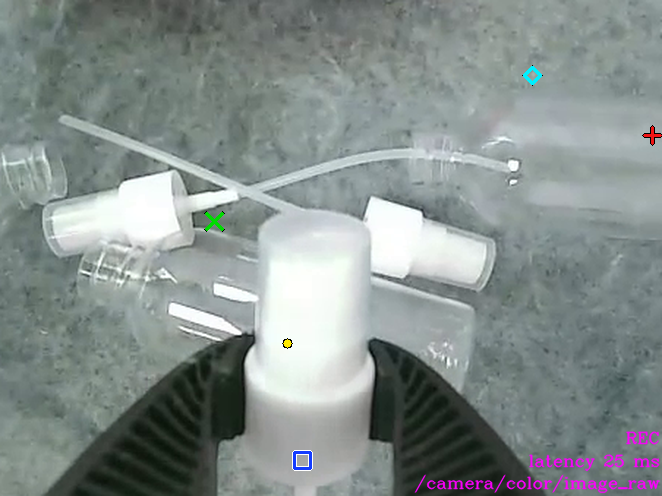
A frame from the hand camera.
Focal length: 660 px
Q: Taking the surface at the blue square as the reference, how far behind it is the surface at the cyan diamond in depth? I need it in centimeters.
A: 10.4 centimeters
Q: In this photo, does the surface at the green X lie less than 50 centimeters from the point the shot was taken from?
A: Yes
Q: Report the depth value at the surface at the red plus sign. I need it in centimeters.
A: 21.8 centimeters
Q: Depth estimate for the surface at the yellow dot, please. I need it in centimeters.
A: 11.6 centimeters
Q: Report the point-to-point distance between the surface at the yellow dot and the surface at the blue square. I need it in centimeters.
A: 2.3 centimeters
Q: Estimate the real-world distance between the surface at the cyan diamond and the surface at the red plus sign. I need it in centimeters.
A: 4.4 centimeters
